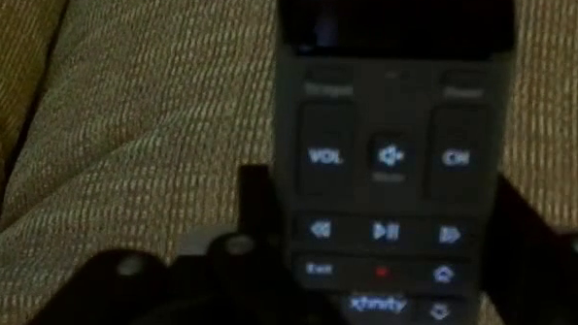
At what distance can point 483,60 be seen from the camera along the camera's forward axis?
0.14m

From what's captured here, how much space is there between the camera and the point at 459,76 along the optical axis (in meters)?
0.14

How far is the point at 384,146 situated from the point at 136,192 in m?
0.19

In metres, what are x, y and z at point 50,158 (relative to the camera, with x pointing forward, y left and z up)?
(0.344, 0.118, 0.002)

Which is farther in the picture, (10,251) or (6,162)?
(6,162)

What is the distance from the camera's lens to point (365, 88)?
138 millimetres

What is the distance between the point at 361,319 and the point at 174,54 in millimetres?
221

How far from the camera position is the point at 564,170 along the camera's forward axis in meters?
0.31

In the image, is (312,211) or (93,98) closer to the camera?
(312,211)

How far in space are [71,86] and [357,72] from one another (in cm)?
26.1

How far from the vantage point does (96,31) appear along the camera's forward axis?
1.221 feet

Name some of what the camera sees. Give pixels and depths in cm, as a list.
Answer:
- black remote control (394,142): 14.1 cm
- backrest (189,26): 35.0 cm

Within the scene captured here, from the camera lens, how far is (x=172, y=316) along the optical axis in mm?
115

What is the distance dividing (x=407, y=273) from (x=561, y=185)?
181 millimetres

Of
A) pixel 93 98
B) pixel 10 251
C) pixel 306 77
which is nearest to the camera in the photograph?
pixel 306 77

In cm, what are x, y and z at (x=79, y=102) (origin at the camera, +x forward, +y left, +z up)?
(35.4, 10.7, 3.1)

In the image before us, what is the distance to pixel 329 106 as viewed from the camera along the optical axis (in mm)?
139

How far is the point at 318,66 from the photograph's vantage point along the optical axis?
13.6cm
